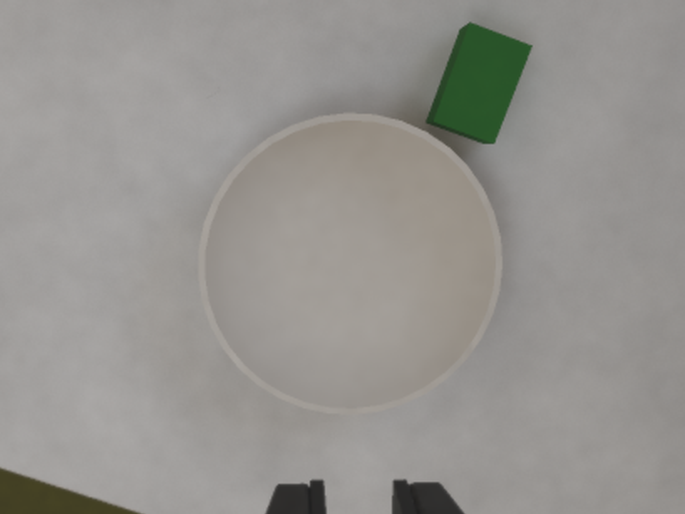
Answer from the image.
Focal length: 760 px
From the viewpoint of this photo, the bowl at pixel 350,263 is 36.8 cm away.
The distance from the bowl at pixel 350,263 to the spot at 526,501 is 15.7 cm.
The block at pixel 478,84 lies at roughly 34.3 cm from the camera.
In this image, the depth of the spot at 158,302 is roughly 36.8 cm.
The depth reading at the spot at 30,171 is 35.6 cm.
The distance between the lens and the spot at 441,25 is 35.9 cm.
